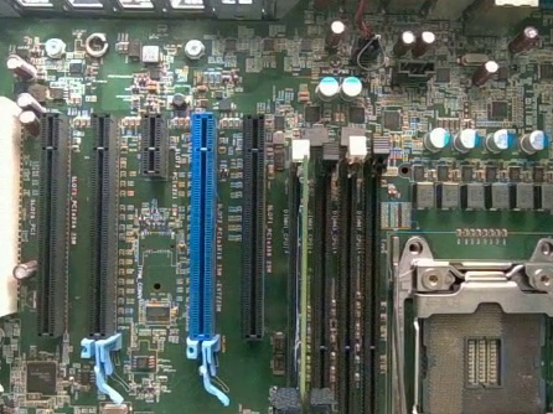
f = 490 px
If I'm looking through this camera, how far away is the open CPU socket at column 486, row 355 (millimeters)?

Approximately 201 millimeters.

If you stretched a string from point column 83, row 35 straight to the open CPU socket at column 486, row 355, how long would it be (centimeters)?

Roughly 21.8 centimeters.

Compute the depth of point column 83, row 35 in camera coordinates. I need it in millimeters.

Its depth is about 210 millimeters.

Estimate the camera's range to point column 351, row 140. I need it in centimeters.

Estimated at 19.1 centimeters.

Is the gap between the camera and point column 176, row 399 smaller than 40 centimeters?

Yes.

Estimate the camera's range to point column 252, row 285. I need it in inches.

Somewhere near 7.8 inches.

